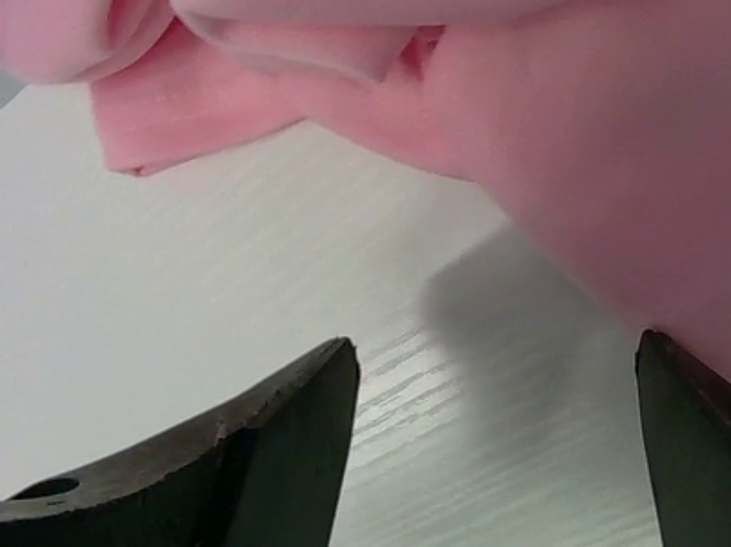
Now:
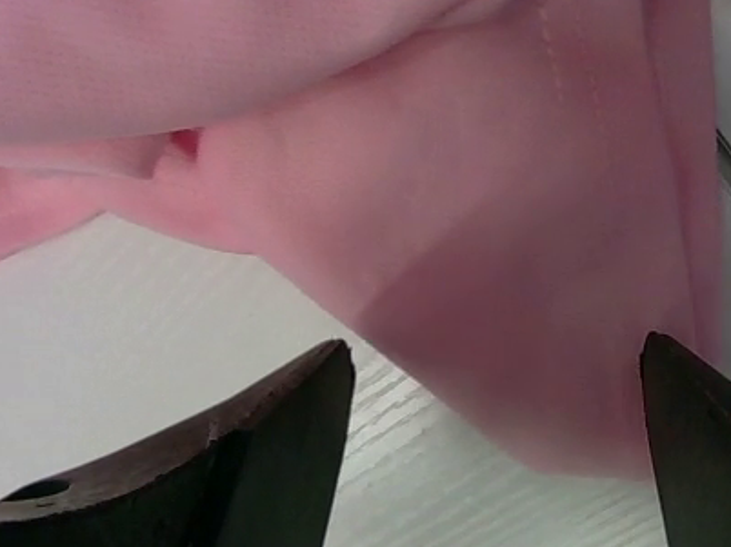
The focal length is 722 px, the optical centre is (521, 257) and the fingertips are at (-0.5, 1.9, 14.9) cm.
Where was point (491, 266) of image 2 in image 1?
[717, 217]
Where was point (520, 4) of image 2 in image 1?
out of view
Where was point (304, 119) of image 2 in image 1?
[555, 37]
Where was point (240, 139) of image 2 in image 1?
[480, 53]
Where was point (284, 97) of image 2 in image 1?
[546, 9]
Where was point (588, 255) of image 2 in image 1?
out of view
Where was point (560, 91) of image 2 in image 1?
out of view
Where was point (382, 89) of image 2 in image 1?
[646, 13]
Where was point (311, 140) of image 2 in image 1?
[558, 61]
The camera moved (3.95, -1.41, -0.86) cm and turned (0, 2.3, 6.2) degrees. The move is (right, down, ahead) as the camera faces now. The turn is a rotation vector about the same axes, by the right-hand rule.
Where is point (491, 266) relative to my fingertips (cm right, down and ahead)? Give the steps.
In image 1: (717, 217)
Lens distortion: small
Without the rotation = (717, 217) rotated by (0, -2.3, -6.2) degrees = (681, 198)
Disparity in x = 681 − 491 = 190 px
Pixels from centre = 681 − 521 = 160 px
Depth = (focal length × move right − pixels from centre × move ahead) ÷ disparity = (722 × 3.95 − 160 × (-0.86)) ÷ 190 = (2851.9 − (-137.6)) ÷ 190 = 2989.5 ÷ 190 = 15.7 cm
Right of the camera = (x − centre x) × depth ÷ focal length = (491 − 521) × 15.7 ÷ 722 = -0.7 cm
Down from the camera = (y − centre y) × depth ÷ focal length = (266 − 257) × 15.7 ÷ 722 = 0.2 cm
From the fingertips = (right, down, depth) − fingertips = (-0.7, 0.2, 15.7) − (-0.5, 1.9, 14.9) = (-0.2, -1.7, 0.8) cm
Between the fingers? no
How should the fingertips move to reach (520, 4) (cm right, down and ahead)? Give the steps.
In image 1: out of view, so can't triangulate
Estimated depth ≈ 13.4 cm
Right of the camera = (x − centre x) × depth ÷ focal length = (520 − 521) × 13.4 ÷ 722 = 0.0 cm
Down from the camera = (y − centre y) × depth ÷ focal length = (4 − 257) × 13.4 ÷ 722 = -4.7 cm
From the fingertips = (right, down, depth) − fingertips = (0.0, -4.7, 13.4) − (-0.5, 1.9, 14.9) = (0.5, -6.6, -1.5) cm
Between the fingers? no
